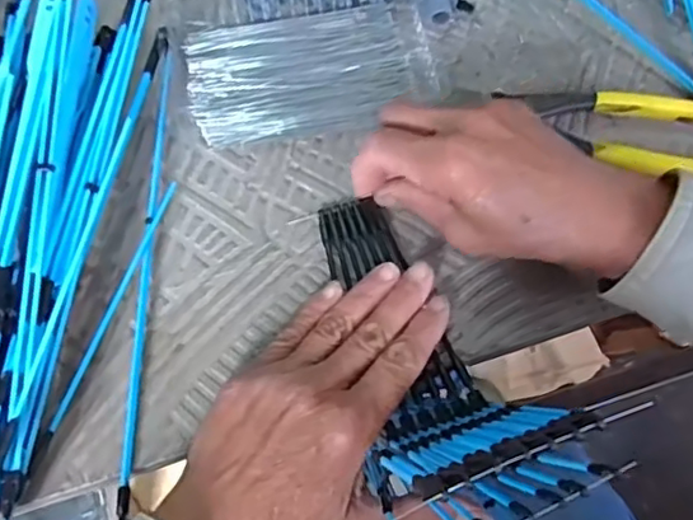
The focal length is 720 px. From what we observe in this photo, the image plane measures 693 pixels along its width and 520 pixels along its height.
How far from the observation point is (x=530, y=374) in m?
0.963

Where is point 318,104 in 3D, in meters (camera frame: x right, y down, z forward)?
(-0.016, -0.087, 0.410)

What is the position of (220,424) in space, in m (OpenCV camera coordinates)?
(-0.054, 0.071, 0.313)

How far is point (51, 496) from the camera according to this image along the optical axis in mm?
321

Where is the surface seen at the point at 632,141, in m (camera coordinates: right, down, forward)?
(0.159, -0.066, 0.400)

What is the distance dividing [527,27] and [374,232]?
6.54 inches

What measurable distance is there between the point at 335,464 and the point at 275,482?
0.083ft

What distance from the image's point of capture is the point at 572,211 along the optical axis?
315mm

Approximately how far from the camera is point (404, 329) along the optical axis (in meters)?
0.339

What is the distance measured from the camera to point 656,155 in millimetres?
381

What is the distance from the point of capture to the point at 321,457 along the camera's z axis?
298mm

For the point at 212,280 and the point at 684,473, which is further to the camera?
the point at 684,473

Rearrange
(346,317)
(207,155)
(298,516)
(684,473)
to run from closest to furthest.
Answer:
(298,516) → (346,317) → (207,155) → (684,473)

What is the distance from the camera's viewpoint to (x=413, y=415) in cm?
33.9

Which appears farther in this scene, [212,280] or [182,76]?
[182,76]

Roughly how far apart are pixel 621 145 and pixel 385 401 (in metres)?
0.191

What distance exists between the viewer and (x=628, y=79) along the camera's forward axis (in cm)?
41.5

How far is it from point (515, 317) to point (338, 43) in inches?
7.35

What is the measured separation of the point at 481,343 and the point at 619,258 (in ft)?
0.256

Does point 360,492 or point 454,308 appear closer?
point 360,492

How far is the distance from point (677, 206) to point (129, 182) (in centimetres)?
27.0

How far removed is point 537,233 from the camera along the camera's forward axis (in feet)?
1.038

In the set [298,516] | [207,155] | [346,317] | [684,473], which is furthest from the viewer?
[684,473]
